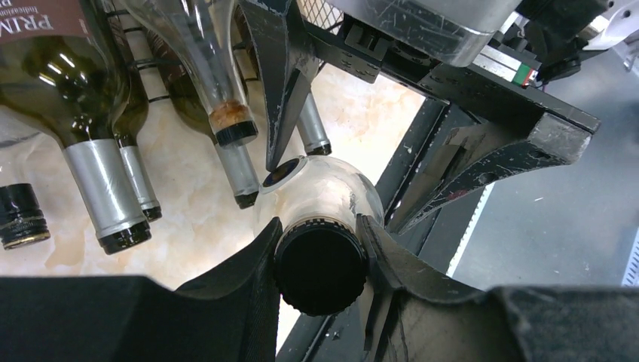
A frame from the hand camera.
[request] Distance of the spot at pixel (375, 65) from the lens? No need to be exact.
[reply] 168 mm
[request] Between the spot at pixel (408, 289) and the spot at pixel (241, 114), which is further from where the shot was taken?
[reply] the spot at pixel (241, 114)
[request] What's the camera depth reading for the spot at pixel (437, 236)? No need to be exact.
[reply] 459 mm
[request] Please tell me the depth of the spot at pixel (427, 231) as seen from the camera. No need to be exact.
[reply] 456 mm
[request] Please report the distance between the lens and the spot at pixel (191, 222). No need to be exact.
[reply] 355 mm
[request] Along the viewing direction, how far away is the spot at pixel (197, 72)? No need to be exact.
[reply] 215 mm
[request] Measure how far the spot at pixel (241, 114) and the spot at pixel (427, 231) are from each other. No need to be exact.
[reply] 330 mm
